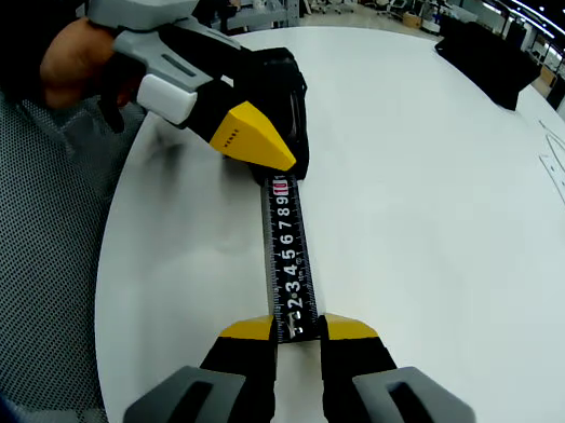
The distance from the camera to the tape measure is 123 millimeters.
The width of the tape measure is 22 millimeters.
